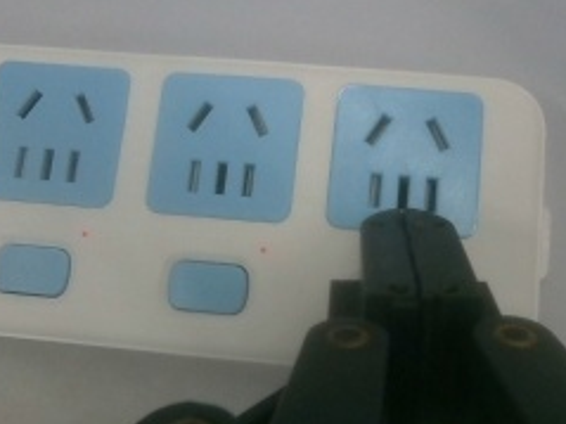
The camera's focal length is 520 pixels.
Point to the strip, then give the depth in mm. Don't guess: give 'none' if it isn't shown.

(140, 245), 124 mm

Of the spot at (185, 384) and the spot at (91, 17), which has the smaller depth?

The spot at (185, 384) is closer to the camera.

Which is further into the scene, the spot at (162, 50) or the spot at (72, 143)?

The spot at (162, 50).

